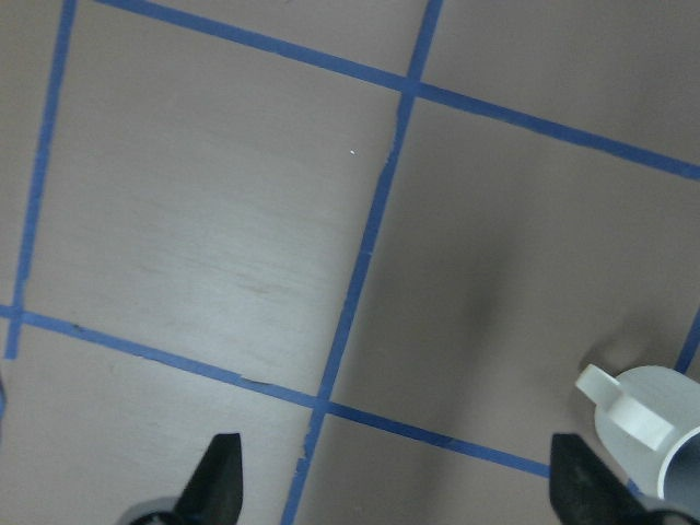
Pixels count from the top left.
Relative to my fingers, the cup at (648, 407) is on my right.
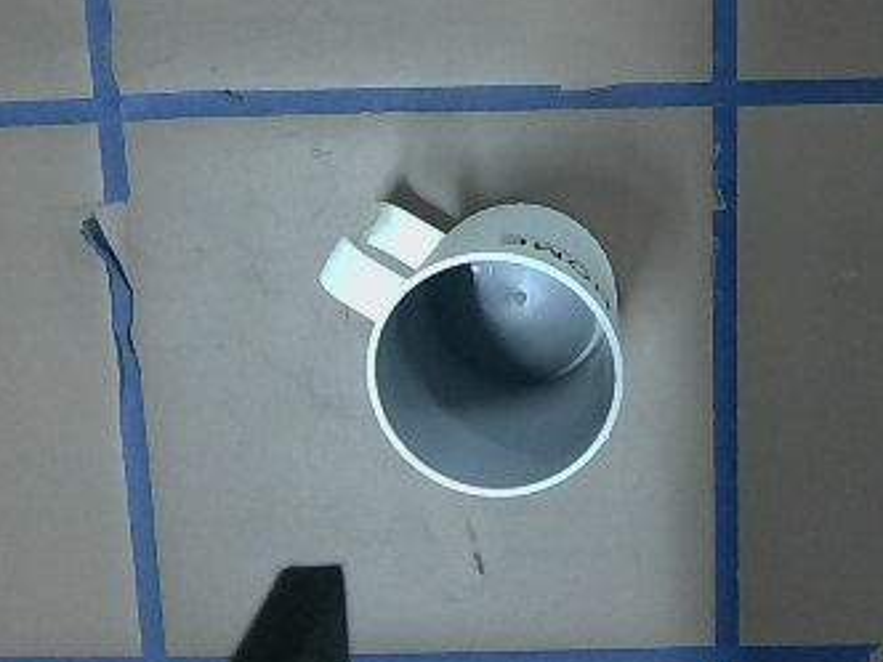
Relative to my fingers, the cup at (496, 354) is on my left.
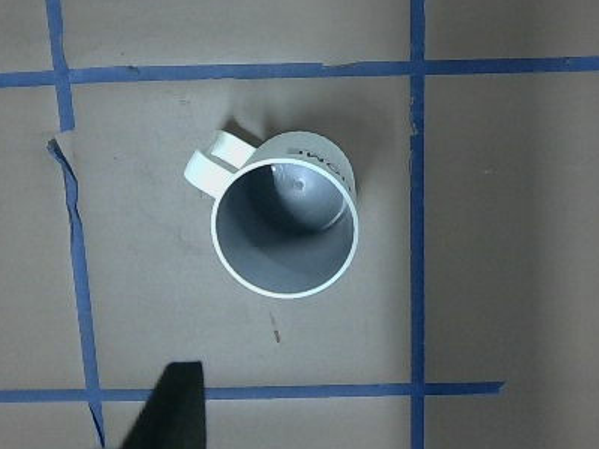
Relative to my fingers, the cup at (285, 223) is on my left.
